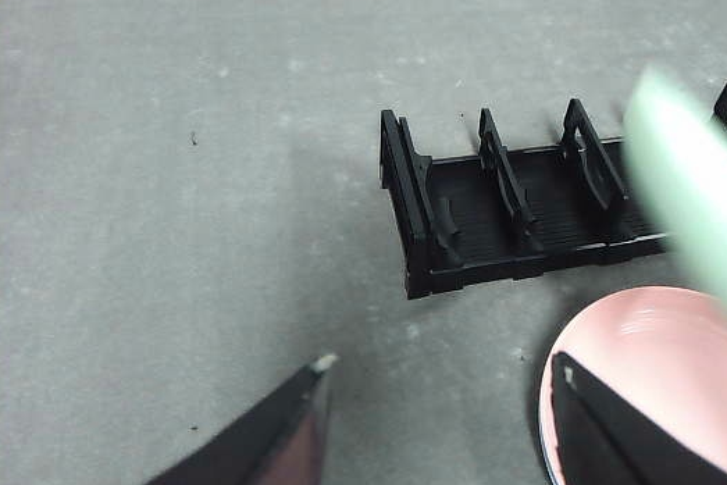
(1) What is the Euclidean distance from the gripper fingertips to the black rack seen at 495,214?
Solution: 38.5 centimeters
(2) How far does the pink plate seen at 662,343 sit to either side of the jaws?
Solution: right: 15.5 centimeters
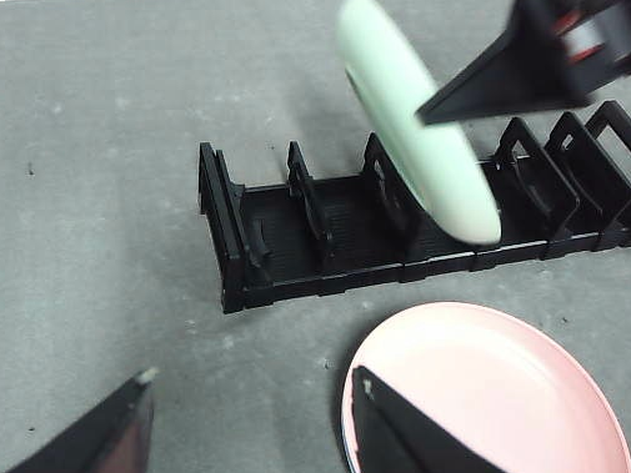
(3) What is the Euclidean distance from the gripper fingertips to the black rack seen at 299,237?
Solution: 38.2 centimeters
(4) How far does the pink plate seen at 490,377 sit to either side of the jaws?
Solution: right: 18.2 centimeters
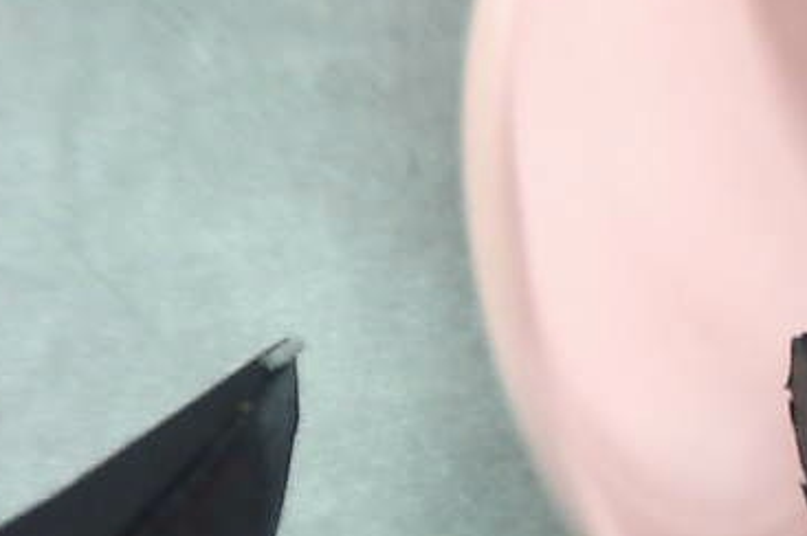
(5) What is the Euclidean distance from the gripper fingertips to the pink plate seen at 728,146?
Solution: 14.2 centimeters
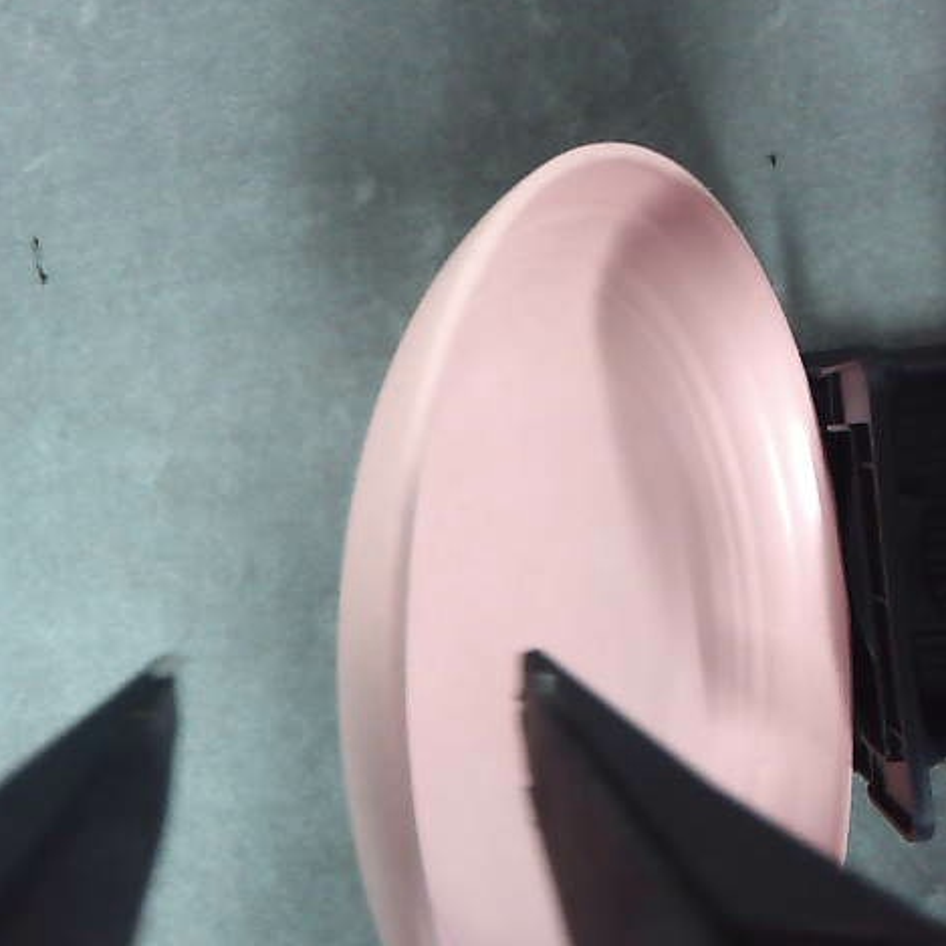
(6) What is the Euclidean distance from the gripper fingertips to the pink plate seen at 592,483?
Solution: 11.5 centimeters
